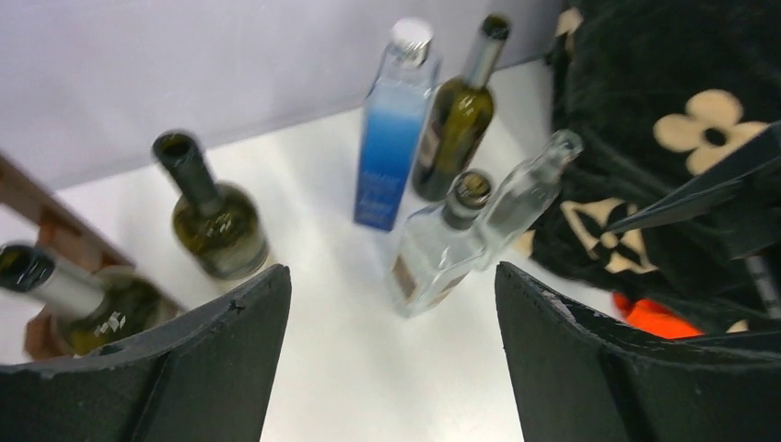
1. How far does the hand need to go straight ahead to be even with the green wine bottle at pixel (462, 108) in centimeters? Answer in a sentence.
That'd be 30.6 cm.
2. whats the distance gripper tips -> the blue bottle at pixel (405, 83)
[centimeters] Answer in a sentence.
I'd put it at 23.9 cm.
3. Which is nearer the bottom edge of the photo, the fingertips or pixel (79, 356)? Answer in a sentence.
Pixel (79, 356) is closer to the bottom edge than the fingertips.
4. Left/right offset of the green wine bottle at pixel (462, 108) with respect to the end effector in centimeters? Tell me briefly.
7.9 cm to the right, approximately.
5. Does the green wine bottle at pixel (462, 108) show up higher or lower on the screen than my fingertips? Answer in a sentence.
The green wine bottle at pixel (462, 108) is higher in the 2D image.
